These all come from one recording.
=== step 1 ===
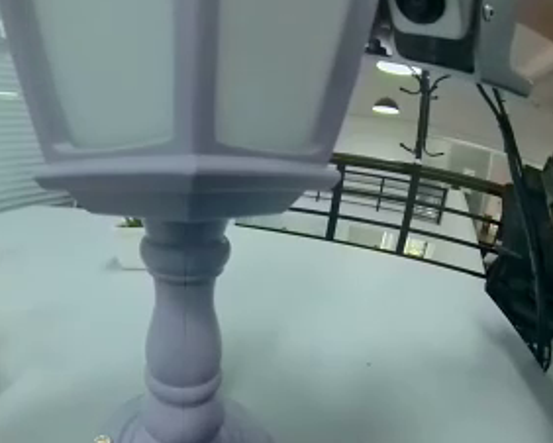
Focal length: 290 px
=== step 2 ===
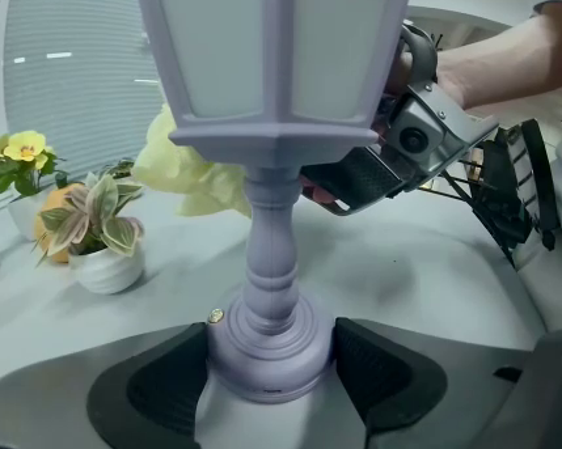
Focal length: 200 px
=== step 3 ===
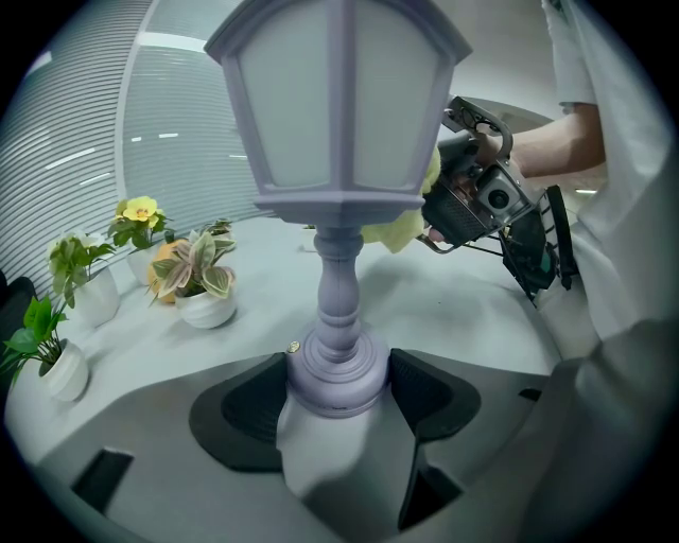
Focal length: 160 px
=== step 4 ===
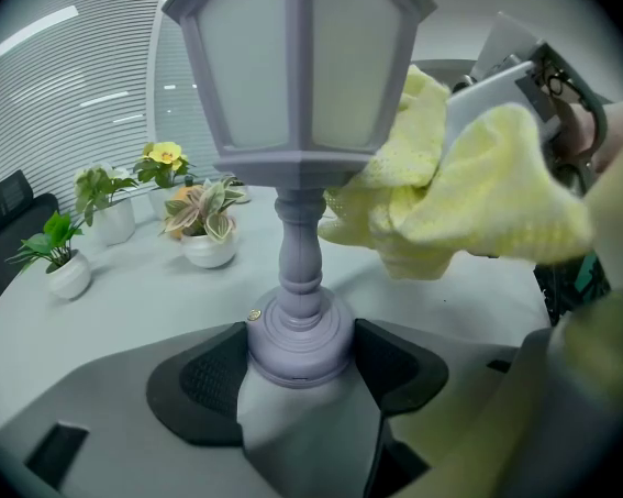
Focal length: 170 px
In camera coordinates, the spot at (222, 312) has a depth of 4.8 in.
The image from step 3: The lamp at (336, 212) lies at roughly 1.5 in from the camera.
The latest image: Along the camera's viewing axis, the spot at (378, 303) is 5.7 in out.
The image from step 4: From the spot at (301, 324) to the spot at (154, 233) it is 12.3 in.
